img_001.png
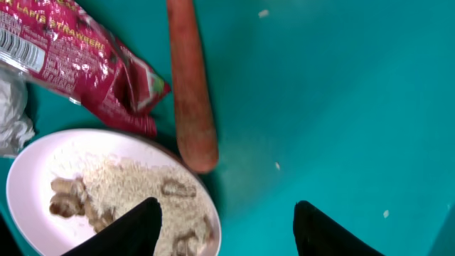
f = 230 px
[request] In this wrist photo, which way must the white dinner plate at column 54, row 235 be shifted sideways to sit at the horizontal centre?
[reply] right
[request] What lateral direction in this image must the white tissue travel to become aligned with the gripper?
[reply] right
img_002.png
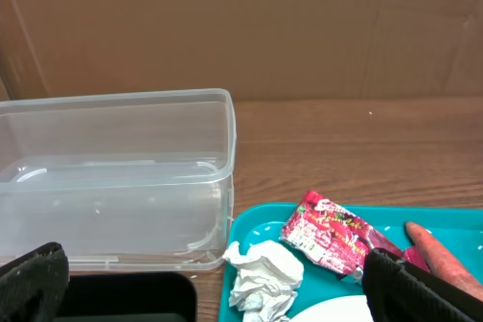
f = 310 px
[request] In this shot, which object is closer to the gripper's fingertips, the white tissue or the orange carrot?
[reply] white tissue
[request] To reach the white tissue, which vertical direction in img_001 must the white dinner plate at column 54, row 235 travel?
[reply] up
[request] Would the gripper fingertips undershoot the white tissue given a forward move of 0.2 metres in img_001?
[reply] no
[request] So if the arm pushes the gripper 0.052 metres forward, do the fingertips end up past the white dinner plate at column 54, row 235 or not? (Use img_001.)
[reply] no
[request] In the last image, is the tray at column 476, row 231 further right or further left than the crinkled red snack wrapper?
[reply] right
